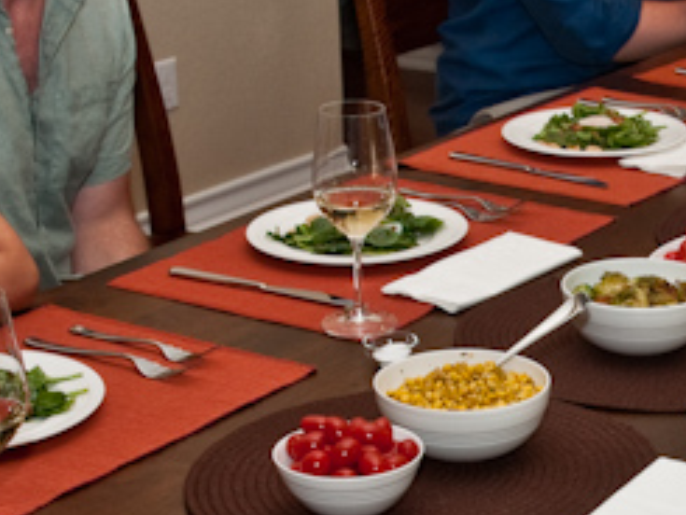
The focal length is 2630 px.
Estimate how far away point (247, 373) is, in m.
2.16
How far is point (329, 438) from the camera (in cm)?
187.2
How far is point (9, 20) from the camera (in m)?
2.79
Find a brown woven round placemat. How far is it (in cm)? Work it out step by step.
Location: (429, 510)
Edges: (189, 510), (653, 454)
Apparent size = sqrt((653 - 189)**2 + (510 - 454)**2) = 467 px
Actual size ~ 33.9 cm
Depth = focal length * actual size / apparent size = 2630 * 33.9 / 467 = 190.9 cm
